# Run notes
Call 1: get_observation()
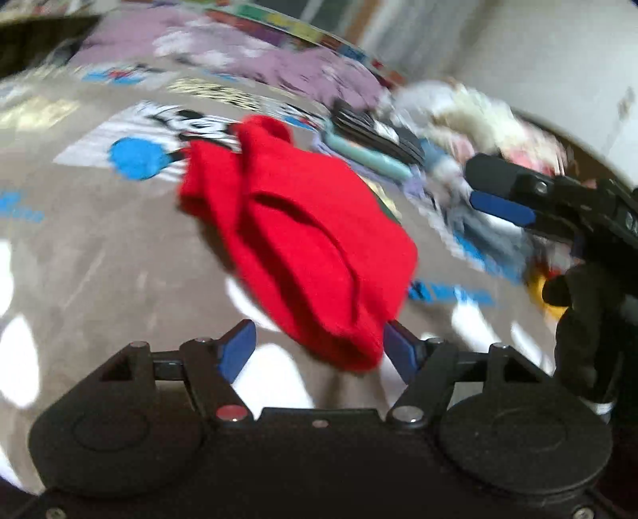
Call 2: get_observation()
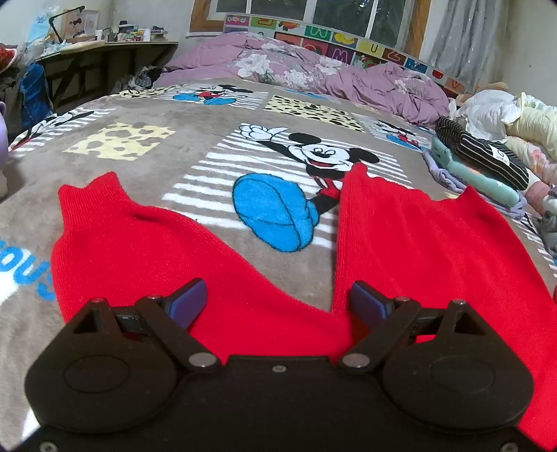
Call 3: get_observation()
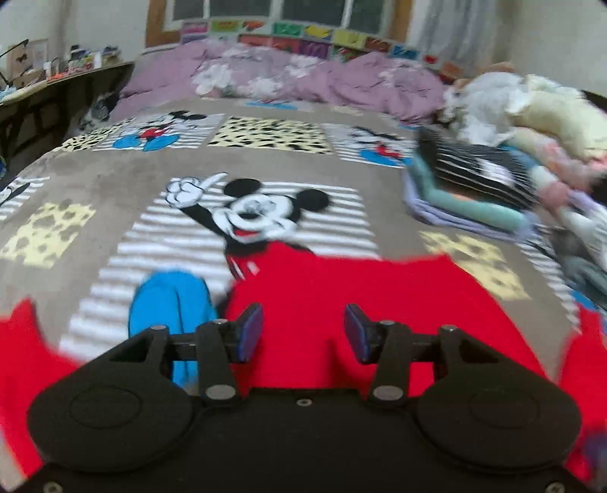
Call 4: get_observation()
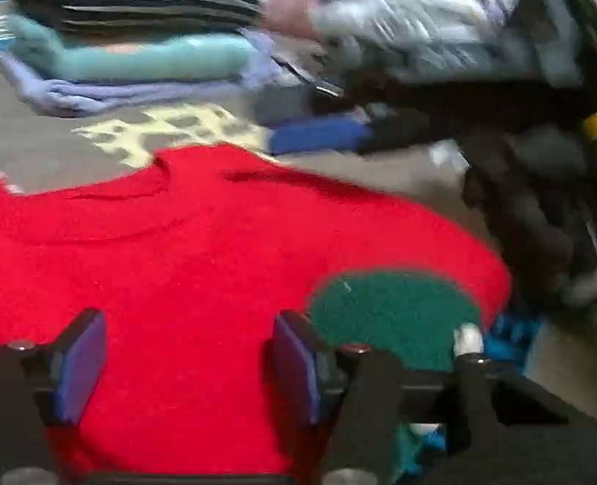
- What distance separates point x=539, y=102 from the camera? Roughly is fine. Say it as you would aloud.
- twenty-four centimetres
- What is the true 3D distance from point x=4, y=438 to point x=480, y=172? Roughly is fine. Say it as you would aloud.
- twenty-five centimetres
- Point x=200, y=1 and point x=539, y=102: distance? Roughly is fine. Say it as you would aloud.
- thirty-one centimetres
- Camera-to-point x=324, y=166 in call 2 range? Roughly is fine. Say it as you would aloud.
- thirty-five centimetres
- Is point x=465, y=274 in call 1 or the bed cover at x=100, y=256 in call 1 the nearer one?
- the bed cover at x=100, y=256 in call 1
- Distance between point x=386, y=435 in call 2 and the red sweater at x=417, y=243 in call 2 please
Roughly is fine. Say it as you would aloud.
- twenty-one centimetres
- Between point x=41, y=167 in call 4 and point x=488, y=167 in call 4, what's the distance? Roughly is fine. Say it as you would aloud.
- twenty-six centimetres
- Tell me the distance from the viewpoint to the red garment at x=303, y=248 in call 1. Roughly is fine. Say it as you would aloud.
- twenty centimetres
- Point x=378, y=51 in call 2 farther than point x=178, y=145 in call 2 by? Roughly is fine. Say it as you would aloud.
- ninety-seven centimetres
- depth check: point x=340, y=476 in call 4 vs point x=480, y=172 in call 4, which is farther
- point x=480, y=172 in call 4
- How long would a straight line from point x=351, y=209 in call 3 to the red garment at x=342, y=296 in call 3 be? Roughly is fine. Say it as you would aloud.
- seventeen centimetres
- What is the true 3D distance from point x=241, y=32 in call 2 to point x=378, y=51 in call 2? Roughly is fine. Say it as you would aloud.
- eighty-six centimetres
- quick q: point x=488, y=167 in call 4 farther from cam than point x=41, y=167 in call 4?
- no
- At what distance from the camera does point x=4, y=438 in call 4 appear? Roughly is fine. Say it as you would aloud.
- six centimetres
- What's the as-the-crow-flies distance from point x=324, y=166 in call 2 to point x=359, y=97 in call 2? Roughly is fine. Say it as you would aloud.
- one hundred seven centimetres
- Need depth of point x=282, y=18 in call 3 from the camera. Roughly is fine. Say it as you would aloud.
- one hundred nineteen centimetres
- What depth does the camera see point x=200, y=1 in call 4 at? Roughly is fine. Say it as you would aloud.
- forty-three centimetres
